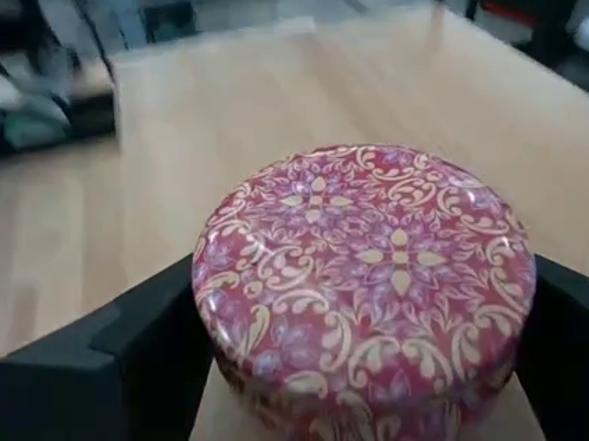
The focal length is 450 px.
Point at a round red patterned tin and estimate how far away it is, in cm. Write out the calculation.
Position in the image: (363, 282)
Edge pixels: (193, 292), (534, 292)
Size in pixels = 534 - 193 = 341 px
Physical size ≈ 6.4 cm
Distance = focal length · physical size / size in pixels = 450 · 6.4 / 341 = 8.4 cm
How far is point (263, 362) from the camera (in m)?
0.076
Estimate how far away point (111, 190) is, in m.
0.403
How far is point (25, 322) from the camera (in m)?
0.302
